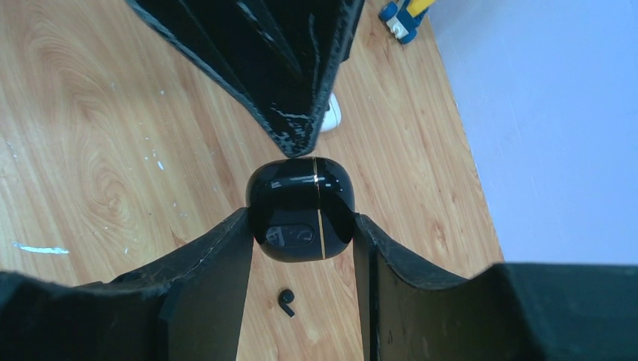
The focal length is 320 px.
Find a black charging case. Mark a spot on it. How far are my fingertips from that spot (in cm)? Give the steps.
Where the fingertips would meet: pixel (302, 218), depth: about 14.9 cm
Black charging case: pixel (300, 195), depth: about 12.3 cm
Forward = object depth - fingertip depth = 12.3 - 14.9 = -2.6 cm
Right of the fingertips: about 0.0 cm
Down from the fingertips: about -1.2 cm
Straight-line distance = sqrt(forward^2 + right^2 + down^2) = sqrt((-2.6)^2 + 0.0^2 + (-1.2)^2) = 2.9 cm
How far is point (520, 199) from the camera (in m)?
0.541
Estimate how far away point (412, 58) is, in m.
0.519
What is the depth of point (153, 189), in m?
0.290
